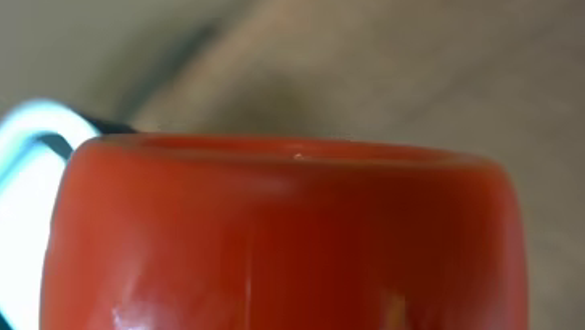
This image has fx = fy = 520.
What's the z-distance of the spot at x=489, y=100 from the camera? (in m) Answer: 0.198 meters
Can you tell how far the spot at x=139, y=66 is from the camera? (in m) Answer: 0.248 meters
Range to the spot at x=84, y=119? (in m) Answer: 0.176 meters
